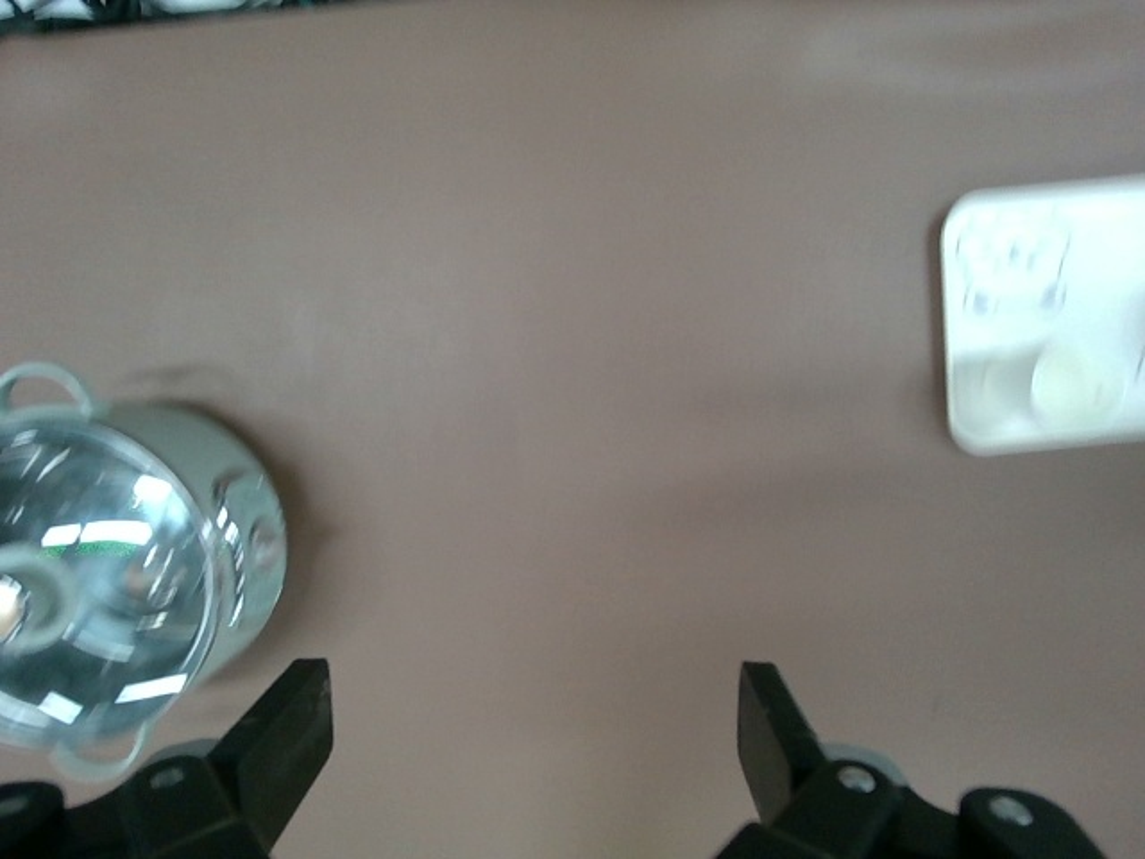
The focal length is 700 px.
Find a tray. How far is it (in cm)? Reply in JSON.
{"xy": [1002, 421], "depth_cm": 62.8}
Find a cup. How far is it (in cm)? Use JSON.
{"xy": [1070, 378], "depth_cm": 62.7}
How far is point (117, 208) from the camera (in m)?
0.597
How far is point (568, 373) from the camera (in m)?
0.619
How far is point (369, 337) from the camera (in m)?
0.612
